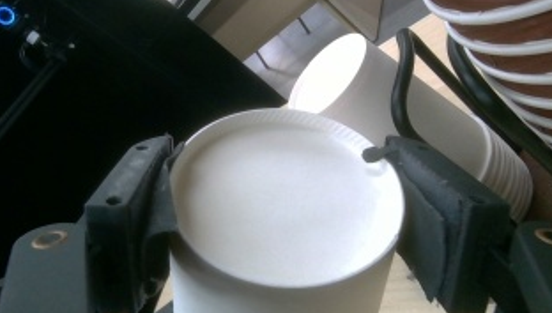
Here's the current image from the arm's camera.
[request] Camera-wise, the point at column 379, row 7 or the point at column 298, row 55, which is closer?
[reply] Looks like the point at column 379, row 7.
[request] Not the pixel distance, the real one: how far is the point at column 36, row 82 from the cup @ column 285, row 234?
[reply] It's about 1.4 meters.
